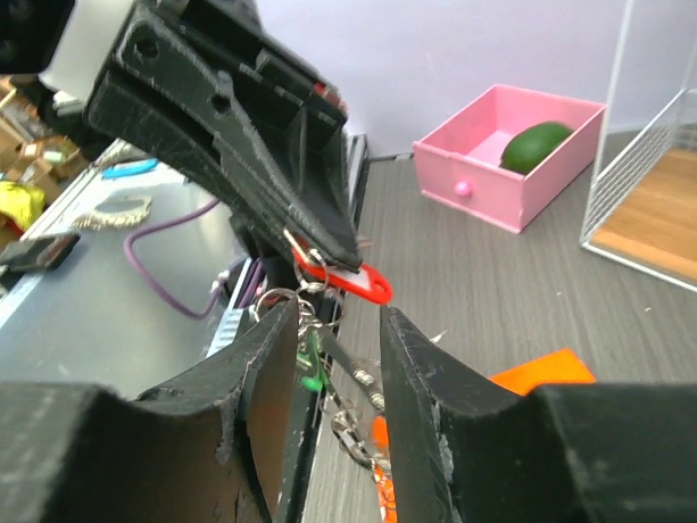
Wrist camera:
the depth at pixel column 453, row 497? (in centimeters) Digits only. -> 6.1
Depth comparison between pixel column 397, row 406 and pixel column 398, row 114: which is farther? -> pixel column 398, row 114
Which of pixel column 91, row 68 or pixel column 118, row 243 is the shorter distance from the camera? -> pixel column 91, row 68
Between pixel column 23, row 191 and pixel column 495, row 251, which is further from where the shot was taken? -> pixel column 23, row 191
